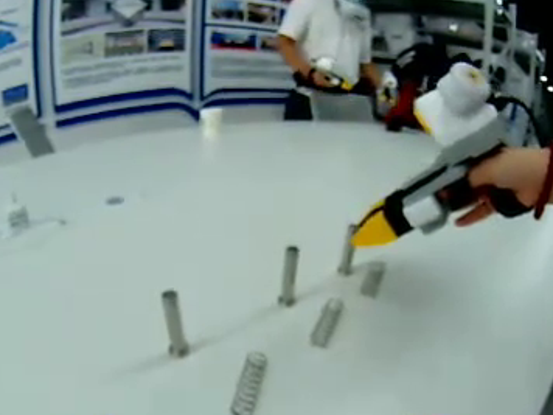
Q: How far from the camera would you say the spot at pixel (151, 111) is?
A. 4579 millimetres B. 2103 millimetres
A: B
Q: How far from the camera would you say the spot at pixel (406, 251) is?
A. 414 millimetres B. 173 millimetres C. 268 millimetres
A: A
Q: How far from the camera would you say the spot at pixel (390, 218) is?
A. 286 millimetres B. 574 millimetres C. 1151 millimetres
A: A
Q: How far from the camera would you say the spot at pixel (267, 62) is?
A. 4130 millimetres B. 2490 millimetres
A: B
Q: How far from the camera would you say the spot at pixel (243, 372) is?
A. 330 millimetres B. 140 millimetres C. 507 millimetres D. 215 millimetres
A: D
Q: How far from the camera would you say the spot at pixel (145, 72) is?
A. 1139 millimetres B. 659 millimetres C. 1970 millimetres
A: C
